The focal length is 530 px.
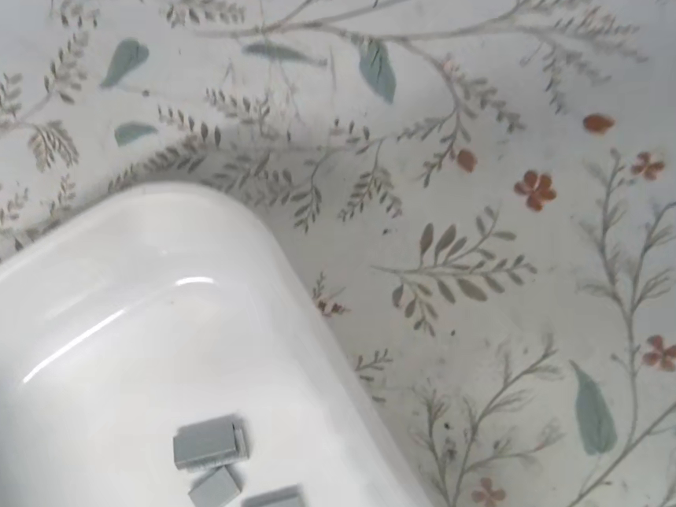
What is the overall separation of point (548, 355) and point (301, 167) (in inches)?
5.17

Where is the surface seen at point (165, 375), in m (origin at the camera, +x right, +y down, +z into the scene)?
(-0.078, 0.052, 0.225)

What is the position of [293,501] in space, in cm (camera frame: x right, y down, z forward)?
(-1.9, 9.6, 21.0)

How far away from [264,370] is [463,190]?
0.118 m

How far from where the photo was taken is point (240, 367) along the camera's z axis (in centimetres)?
22.8

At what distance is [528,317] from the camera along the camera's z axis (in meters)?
0.245

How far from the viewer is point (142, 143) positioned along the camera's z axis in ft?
0.858

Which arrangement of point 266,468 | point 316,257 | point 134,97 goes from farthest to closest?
1. point 134,97
2. point 316,257
3. point 266,468

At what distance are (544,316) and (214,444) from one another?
0.148 m

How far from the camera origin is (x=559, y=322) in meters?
0.245

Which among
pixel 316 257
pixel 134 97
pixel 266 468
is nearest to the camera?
pixel 266 468

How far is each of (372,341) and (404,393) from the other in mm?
24

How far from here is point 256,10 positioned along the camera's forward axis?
286 millimetres

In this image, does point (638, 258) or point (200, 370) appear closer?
point (200, 370)

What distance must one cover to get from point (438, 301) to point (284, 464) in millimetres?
94

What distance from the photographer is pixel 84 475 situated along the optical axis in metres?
0.211

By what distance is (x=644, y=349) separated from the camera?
244 millimetres

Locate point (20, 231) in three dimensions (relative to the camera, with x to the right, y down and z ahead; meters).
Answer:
(-0.161, -0.011, 0.245)

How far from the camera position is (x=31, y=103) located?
0.871ft

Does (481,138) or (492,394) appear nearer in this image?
(492,394)

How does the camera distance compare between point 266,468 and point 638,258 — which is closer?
point 266,468

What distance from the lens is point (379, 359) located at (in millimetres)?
234

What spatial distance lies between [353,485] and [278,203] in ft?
0.404
